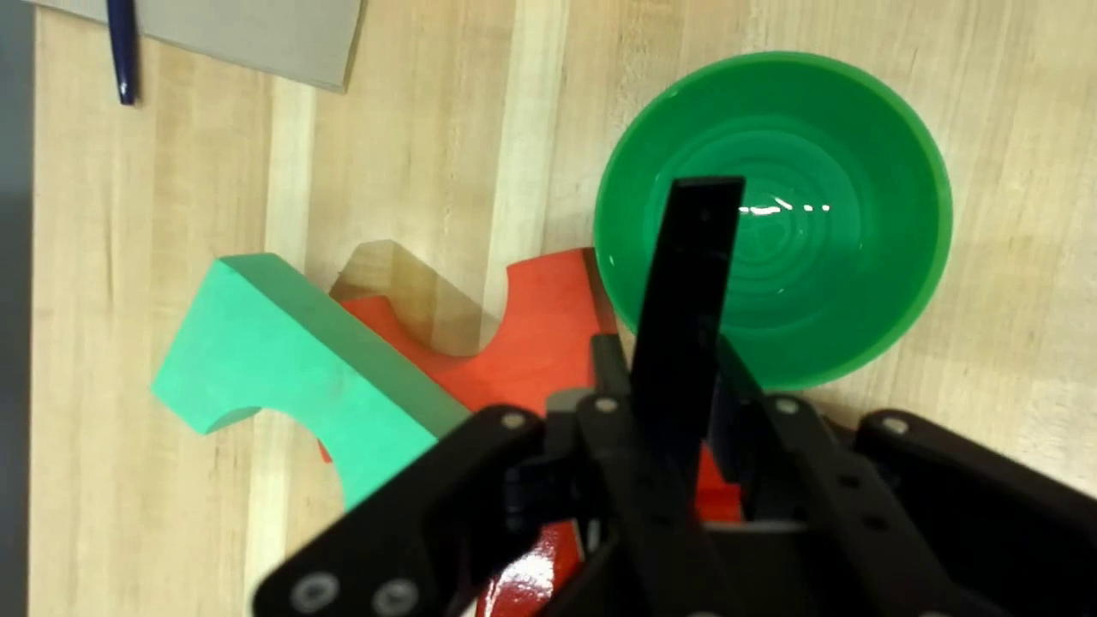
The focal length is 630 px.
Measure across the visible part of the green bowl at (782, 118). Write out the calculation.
True span ≈ 12.0 cm
Opposite edges: (618, 144), (936, 283)
Apparent span = sqrt((936 - 618)^2 + (283 - 144)^2) = 347 px
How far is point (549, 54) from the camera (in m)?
0.295
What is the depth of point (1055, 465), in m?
0.254
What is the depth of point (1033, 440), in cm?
25.6
